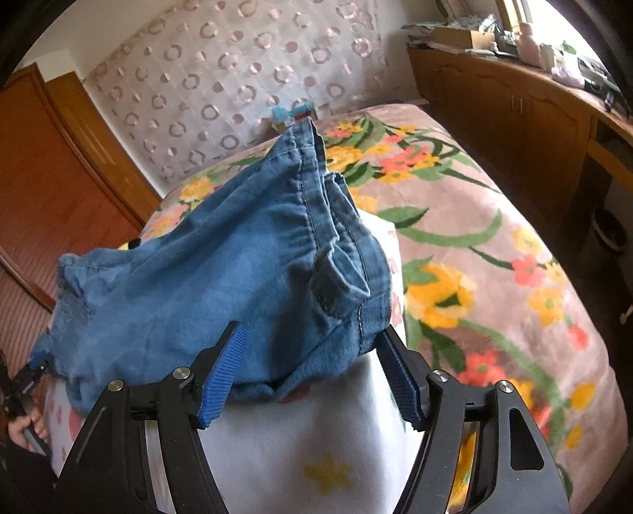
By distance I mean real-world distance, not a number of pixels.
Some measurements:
**Question:** Say how far the point at 123,163 is from the point at 317,461.
**Answer:** 7.8 feet

**Question:** Report the depth value at the point at 184,123.
**Answer:** 5.0 feet

**Question:** depth from camera for the point at 113,179
**Answer:** 4.6 feet

